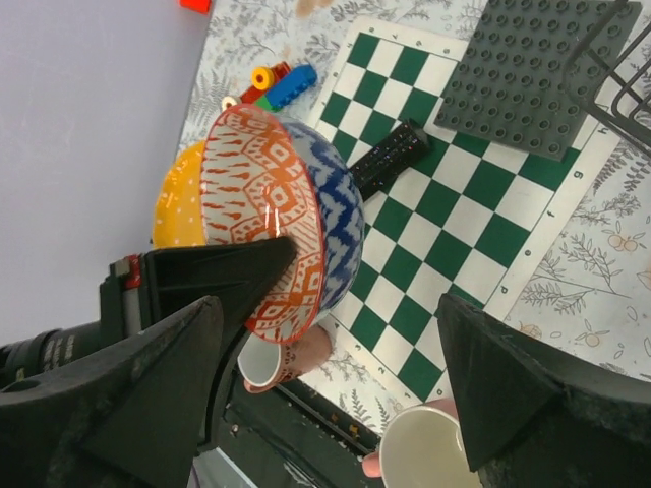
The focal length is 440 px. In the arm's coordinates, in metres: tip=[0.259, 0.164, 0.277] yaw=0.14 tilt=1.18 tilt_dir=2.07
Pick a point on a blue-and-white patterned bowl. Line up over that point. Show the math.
Blue-and-white patterned bowl: pixel (338, 195)
Going straight down, the gripper lands at: (556, 314)
Error right in the image ~ -0.013 m
Error up in the image ~ 0.044 m
Image right, in the arm's axes = (cos(yaw), sin(yaw)) = (cos(0.14), sin(0.14)) = (0.990, 0.140)
Image up, in the arm's axes = (-sin(yaw), cos(yaw)) = (-0.140, 0.990)
Move = error right * image right + error up * image up = -0.013 * (0.990, 0.140) + 0.044 * (-0.140, 0.990) = (-0.019, 0.042) m
Target = tip + move = (0.259, 0.164) + (-0.019, 0.042) = (0.240, 0.206) m
Length of the move = sqrt((-0.019)**2 + 0.042**2) = 0.046 m
Lined up already (within 0.02 m)? 0.046 >= 0.02, so no
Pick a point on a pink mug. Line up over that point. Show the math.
Pink mug: pixel (272, 363)
Going straight down, the gripper lands at: (556, 314)
Error right in the image ~ -0.245 m
Error up in the image ~ -0.045 m
Image right, in the arm's axes = (cos(yaw), sin(yaw)) = (cos(0.14), sin(0.14)) = (0.990, 0.140)
Image up, in the arm's axes = (-sin(yaw), cos(yaw)) = (-0.140, 0.990)
Move = error right * image right + error up * image up = -0.245 * (0.990, 0.140) + (-0.045) * (-0.140, 0.990) = (-0.236, -0.079) m
Target = tip + move = (0.259, 0.164) + (-0.236, -0.079) = (0.023, 0.085) m
Length of the move = sqrt((-0.236)**2 + (-0.079)**2) = 0.249 m
Lined up already (within 0.02 m)? 0.249 >= 0.02, so no
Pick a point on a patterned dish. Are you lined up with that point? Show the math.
Patterned dish: pixel (259, 205)
Going straight down, the gripper lands at: (556, 314)
Error right in the image ~ -0.098 m
Error up in the image ~ 0.062 m
Image right, in the arm's axes = (cos(yaw), sin(yaw)) = (cos(0.14), sin(0.14)) = (0.990, 0.140)
Image up, in the arm's axes = (-sin(yaw), cos(yaw)) = (-0.140, 0.990)
Move = error right * image right + error up * image up = -0.098 * (0.990, 0.140) + 0.062 * (-0.140, 0.990) = (-0.106, 0.048) m
Target = tip + move = (0.259, 0.164) + (-0.106, 0.048) = (0.153, 0.212) m
Length of the move = sqrt((-0.106)**2 + 0.048**2) = 0.116 m
Lined up (within 0.02 m)? 0.116 >= 0.02, so no
